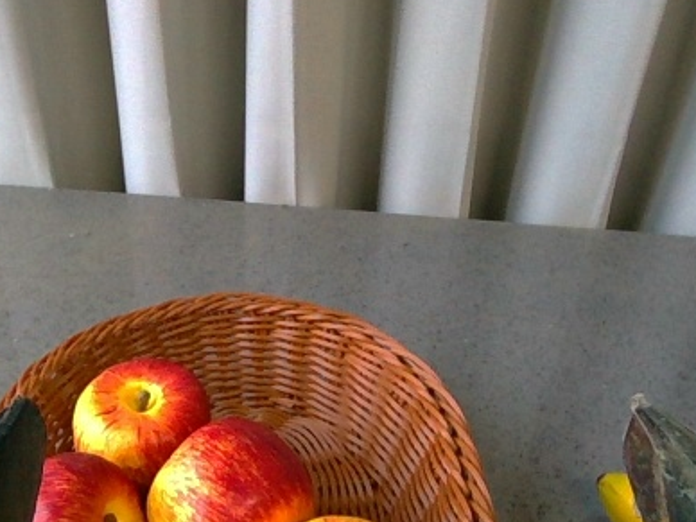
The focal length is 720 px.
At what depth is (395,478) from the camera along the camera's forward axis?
1.229ft

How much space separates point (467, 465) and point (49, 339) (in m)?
0.321

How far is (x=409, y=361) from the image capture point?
38.6cm

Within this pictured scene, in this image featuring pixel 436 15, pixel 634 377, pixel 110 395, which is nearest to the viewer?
pixel 110 395

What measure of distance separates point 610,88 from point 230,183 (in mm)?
358

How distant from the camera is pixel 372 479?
0.388 metres

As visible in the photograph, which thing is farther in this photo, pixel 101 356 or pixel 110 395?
pixel 101 356

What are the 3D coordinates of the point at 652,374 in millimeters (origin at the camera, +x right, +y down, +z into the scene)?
(210, 79, 523)

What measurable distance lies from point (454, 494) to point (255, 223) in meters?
0.403

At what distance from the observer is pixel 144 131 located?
2.142ft

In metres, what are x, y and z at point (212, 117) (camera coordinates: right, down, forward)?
(-0.128, -0.136, 0.671)

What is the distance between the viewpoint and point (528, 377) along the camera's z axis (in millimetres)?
506

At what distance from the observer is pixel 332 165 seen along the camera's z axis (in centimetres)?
68.0

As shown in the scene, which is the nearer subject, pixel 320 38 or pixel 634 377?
pixel 634 377

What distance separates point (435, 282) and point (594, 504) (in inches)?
9.24

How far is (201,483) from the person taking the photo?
289 millimetres

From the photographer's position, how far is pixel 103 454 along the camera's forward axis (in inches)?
12.68

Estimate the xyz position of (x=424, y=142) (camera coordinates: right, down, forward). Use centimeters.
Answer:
(6.8, -10.7, 66.4)

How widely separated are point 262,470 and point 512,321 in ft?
1.027

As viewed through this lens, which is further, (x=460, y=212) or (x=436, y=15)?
(x=460, y=212)

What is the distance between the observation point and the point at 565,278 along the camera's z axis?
627 mm

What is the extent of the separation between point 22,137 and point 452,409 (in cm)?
51.2

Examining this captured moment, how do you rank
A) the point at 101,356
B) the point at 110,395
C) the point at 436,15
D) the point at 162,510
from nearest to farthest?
the point at 162,510 → the point at 110,395 → the point at 101,356 → the point at 436,15
